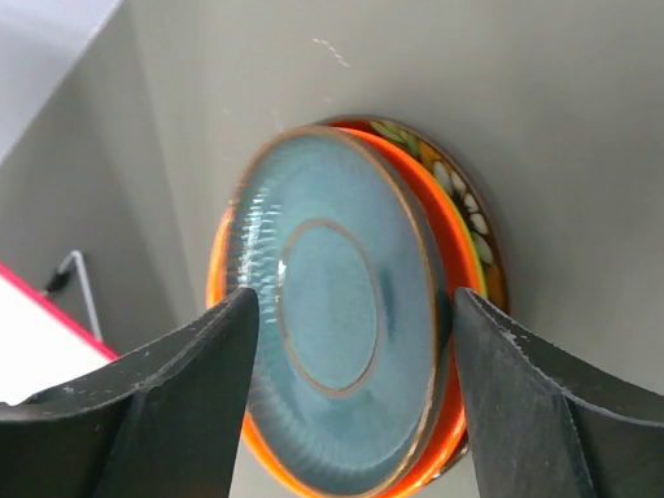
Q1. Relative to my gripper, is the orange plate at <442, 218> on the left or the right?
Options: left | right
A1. right

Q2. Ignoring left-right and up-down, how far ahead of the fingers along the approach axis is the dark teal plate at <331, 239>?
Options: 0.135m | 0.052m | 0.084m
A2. 0.052m

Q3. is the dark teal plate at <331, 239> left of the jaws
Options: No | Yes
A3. Yes

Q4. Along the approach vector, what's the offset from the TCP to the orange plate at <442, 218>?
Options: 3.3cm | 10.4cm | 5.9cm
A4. 3.3cm

